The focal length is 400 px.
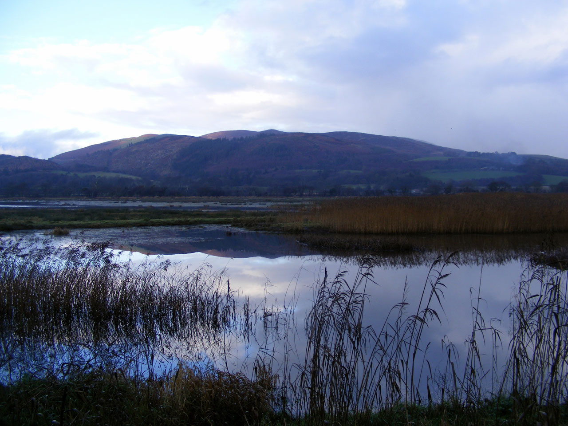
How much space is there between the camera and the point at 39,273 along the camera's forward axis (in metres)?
7.80

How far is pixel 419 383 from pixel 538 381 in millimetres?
1128

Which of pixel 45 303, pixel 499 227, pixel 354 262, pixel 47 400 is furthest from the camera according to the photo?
pixel 499 227

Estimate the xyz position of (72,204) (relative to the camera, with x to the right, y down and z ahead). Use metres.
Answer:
(-24.77, -1.02, 47.44)

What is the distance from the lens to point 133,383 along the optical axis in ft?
13.9

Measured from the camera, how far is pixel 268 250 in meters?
16.0

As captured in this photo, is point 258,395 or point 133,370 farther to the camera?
point 133,370

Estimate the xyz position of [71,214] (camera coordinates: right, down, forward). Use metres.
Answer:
(-15.55, 0.08, 29.59)

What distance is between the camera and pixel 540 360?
4.60 meters

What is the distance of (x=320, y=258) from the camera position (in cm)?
1375

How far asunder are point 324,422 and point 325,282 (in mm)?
1407

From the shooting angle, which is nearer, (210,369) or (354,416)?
(354,416)

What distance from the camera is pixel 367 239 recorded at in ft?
54.2

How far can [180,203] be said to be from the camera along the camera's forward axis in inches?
2233

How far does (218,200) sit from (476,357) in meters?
59.4

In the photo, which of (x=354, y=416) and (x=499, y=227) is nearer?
(x=354, y=416)

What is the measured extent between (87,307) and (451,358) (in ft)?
20.6

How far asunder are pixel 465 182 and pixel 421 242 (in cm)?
5574

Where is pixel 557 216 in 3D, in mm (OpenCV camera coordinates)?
(13043, 180, 19297)

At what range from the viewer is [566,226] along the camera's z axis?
19000 millimetres

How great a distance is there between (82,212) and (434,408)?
3128 centimetres

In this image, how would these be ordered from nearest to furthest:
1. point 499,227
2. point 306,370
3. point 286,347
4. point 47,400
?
point 47,400
point 306,370
point 286,347
point 499,227

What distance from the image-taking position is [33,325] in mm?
6922
